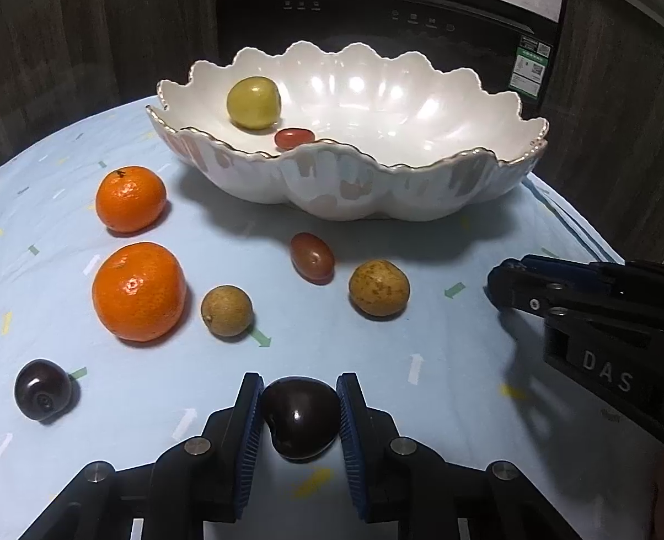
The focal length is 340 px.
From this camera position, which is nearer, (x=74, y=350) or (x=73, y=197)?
(x=74, y=350)

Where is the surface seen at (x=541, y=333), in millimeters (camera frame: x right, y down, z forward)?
(113, 31, 153)

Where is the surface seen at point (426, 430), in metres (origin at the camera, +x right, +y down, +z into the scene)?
(0.038, 0.061, 0.118)

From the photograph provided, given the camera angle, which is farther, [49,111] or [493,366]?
[49,111]

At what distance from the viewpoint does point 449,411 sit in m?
0.124

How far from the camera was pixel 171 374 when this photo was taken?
4.92 inches

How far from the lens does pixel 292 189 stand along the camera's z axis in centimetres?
14.8

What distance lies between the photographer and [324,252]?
16.5 cm

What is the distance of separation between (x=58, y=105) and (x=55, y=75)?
0.054 m

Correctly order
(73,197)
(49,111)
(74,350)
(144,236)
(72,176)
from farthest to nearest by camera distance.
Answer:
(49,111) > (72,176) > (73,197) > (144,236) > (74,350)

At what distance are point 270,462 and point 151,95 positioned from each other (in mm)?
674

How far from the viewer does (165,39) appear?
1.581ft

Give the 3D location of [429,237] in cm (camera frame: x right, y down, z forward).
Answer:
(5.9, -2.0, 19.8)

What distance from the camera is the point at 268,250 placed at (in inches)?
7.10

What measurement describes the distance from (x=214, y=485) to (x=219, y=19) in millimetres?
738

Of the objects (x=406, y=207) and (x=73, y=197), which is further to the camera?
(x=73, y=197)

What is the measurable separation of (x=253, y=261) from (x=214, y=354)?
5.7 cm

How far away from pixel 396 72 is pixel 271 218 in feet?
0.767

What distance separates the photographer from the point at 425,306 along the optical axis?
161 millimetres

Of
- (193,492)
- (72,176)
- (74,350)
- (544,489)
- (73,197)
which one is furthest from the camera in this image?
(72,176)

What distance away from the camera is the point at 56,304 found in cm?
14.0

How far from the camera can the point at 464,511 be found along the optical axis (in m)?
0.061

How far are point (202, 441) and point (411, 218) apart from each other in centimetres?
14.6
